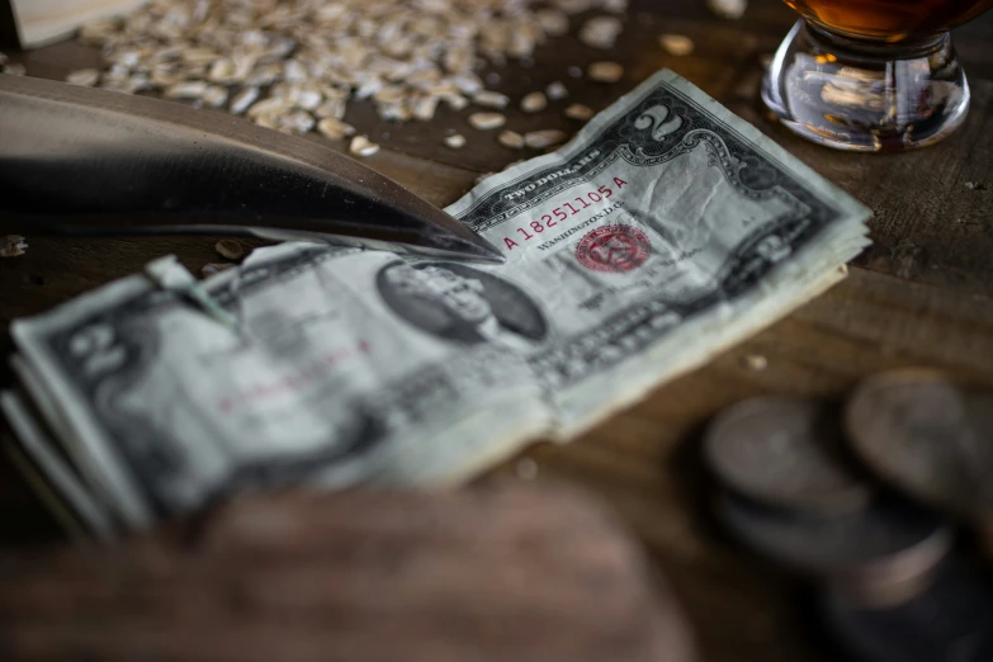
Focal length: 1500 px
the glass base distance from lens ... 30.8 cm
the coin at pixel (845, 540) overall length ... 3.4 cm
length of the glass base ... 4.3 cm
